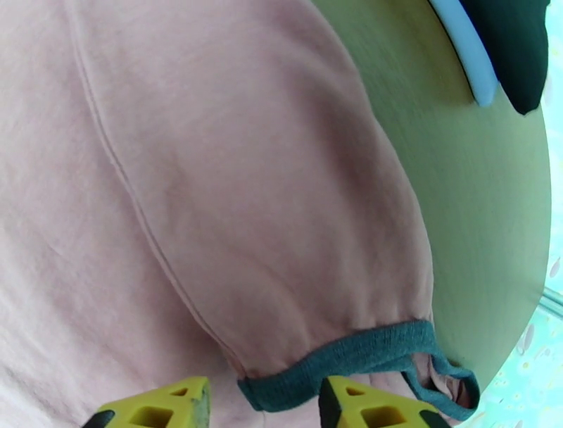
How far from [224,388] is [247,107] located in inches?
4.22

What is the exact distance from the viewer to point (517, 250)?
0.21m

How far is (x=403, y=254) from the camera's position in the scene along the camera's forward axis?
0.360 feet

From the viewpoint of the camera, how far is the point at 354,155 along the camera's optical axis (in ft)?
0.33

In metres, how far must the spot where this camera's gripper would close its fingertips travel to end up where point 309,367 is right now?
0.02

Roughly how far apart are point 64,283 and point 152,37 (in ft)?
0.27

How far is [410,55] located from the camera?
0.340ft

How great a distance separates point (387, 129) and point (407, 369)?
0.415 feet

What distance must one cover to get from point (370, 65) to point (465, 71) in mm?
77

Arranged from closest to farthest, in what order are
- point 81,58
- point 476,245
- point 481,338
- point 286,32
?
point 81,58 → point 286,32 → point 476,245 → point 481,338

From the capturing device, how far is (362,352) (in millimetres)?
109

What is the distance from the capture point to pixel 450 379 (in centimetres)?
19.6

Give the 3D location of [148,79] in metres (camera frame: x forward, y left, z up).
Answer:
(0.073, 0.036, 0.046)

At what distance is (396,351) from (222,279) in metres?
0.08

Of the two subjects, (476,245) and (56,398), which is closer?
(56,398)

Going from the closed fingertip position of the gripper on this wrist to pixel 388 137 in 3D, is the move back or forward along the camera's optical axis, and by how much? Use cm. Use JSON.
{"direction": "forward", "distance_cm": 2.0}

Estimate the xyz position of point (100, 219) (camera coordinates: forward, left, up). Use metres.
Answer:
(0.079, 0.052, 0.005)

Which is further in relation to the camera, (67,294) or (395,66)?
(395,66)

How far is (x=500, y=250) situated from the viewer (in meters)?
0.18

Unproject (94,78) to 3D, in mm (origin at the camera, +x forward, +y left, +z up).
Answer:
(66, 52, 46)

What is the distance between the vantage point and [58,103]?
63mm

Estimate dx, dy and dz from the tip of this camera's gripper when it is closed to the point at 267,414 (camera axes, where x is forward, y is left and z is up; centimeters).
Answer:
(3.4, 0.5, -3.8)

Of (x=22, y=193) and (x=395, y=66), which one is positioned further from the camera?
(x=395, y=66)

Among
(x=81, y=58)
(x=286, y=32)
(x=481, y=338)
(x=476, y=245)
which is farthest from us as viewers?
(x=481, y=338)

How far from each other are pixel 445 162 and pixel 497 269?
13.8 cm

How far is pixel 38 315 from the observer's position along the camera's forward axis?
7.6cm

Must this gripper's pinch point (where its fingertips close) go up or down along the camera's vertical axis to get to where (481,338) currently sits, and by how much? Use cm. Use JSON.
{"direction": "down", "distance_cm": 5.5}
